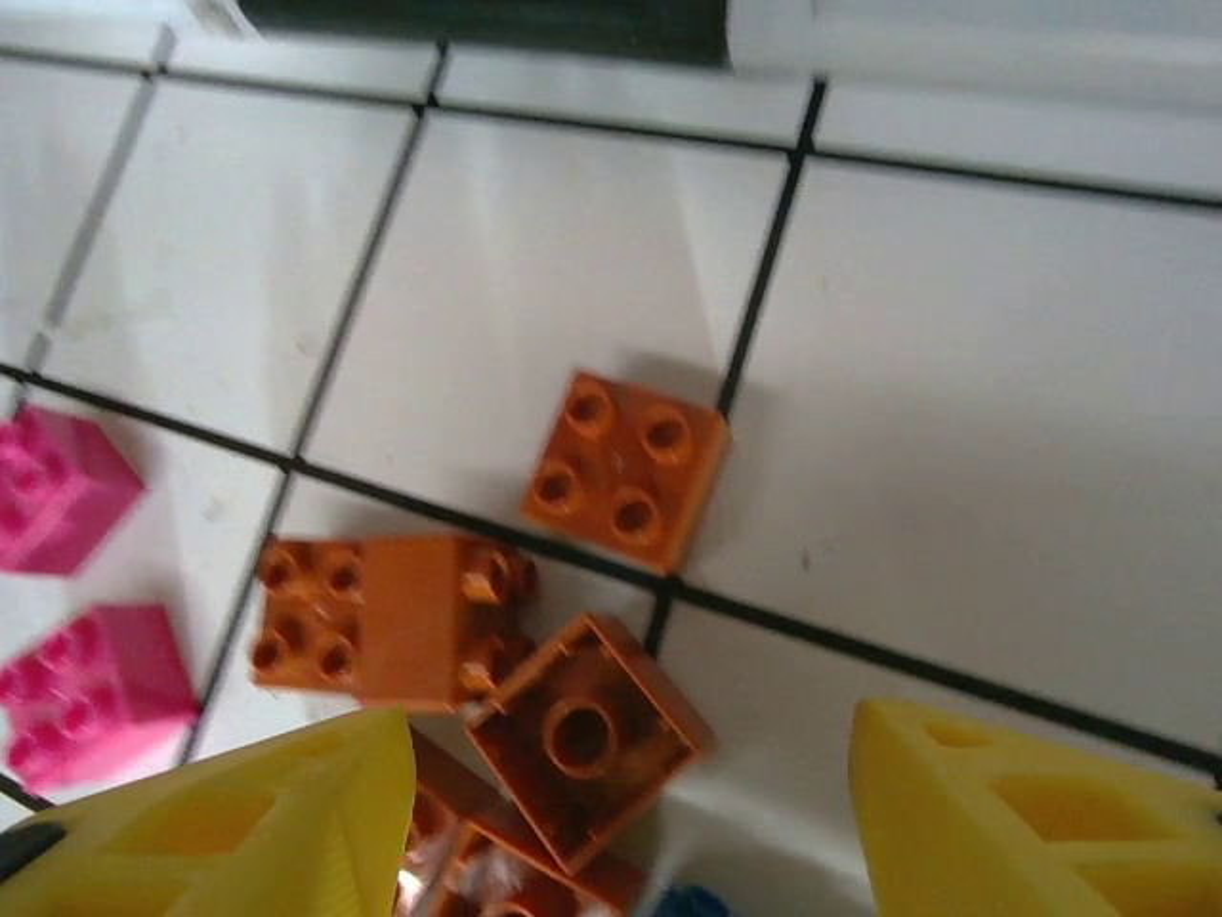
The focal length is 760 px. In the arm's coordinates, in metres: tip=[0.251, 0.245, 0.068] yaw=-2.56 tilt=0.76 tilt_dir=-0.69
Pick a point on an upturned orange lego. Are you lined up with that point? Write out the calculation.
Upturned orange lego: pixel (583, 734)
Going straight down, the gripper lands at: (691, 719)
Error right in the image ≈ -0.020 m
Error up in the image ≈ -0.003 m
Image right, in the arm's axes = (cos(yaw), sin(yaw)) = (cos(-2.56), sin(-2.56)) = (-0.836, -0.549)
Image up, in the arm's axes = (-sin(yaw), cos(yaw)) = (0.549, -0.836)
Move = error right × image right + error up × image up = -0.020 × (-0.836, -0.549) + (-0.003) × (0.549, -0.836) = (0.015, 0.013) m
New position = tip + move = (0.251, 0.245) + (0.015, 0.013) = (0.266, 0.258) m
Length of the move = √(0.015² + 0.013²) = 0.01985 m
Lined up (within 0.02 m)? 0.01985 < 0.02, so yes
